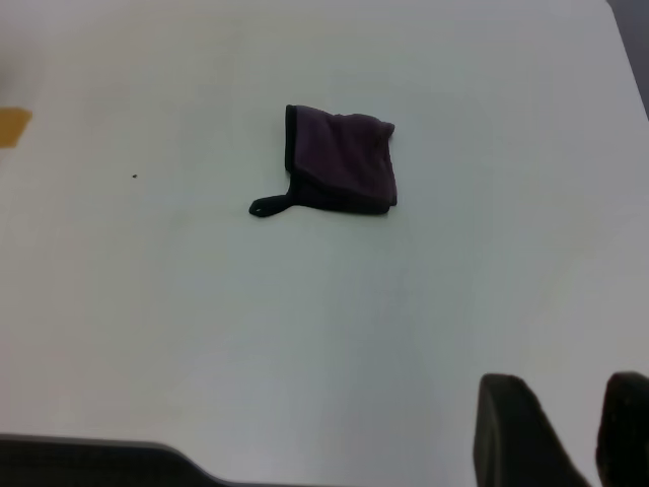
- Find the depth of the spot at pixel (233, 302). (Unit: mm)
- 521 mm, roughly.
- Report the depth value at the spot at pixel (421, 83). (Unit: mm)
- Somewhere near 675 mm.
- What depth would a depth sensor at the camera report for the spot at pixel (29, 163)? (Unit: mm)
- 584 mm, roughly.
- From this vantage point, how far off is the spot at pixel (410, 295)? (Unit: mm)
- 535 mm, roughly.
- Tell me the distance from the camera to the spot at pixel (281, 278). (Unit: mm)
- Roughly 536 mm.
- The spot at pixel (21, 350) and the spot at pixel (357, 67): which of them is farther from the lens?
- The spot at pixel (357, 67) is more distant.
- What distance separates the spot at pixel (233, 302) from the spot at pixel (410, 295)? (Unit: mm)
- About 152 mm.
